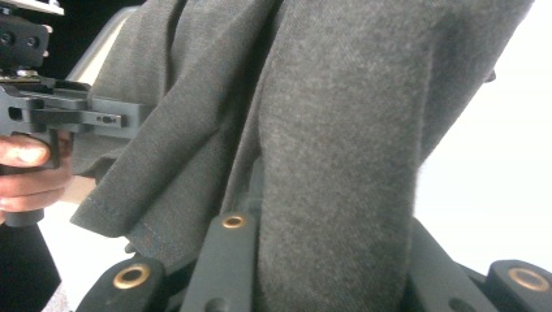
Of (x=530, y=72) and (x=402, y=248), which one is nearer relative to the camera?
(x=402, y=248)

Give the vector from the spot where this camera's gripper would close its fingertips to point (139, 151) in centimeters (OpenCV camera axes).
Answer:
(-8.2, -1.1, 4.0)

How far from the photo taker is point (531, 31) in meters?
0.19

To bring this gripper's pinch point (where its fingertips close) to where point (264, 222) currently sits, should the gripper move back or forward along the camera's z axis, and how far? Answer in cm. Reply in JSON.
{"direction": "back", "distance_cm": 4.0}

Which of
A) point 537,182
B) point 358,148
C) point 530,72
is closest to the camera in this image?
point 358,148

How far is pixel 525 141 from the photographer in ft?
0.55

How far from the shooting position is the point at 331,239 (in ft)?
0.20

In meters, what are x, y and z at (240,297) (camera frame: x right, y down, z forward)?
(-0.007, 0.028, 0.056)

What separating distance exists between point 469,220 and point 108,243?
37.1 cm

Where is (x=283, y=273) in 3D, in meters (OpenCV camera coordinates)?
(0.002, 0.027, 0.065)

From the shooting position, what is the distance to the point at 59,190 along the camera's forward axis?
0.708 ft

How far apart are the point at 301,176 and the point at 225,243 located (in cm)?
2.6

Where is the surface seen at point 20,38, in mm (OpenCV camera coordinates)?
(-177, -82, 195)

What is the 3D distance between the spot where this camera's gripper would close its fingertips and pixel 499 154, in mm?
143

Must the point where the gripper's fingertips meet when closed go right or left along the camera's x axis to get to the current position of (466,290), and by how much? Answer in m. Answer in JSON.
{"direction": "right", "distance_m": 0.029}

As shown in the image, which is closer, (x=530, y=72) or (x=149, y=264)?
(x=149, y=264)

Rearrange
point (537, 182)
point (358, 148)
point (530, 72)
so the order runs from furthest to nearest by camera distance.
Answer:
1. point (530, 72)
2. point (537, 182)
3. point (358, 148)

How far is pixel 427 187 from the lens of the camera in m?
0.18

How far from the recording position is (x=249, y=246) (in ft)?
0.23

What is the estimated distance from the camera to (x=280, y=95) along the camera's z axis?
0.08m

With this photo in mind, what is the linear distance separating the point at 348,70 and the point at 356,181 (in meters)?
0.02

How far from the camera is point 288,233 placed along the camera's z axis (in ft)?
0.22

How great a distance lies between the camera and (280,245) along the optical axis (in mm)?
67

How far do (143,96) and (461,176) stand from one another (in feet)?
0.68

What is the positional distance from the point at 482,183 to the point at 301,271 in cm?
16.2

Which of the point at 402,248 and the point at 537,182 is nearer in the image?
the point at 402,248
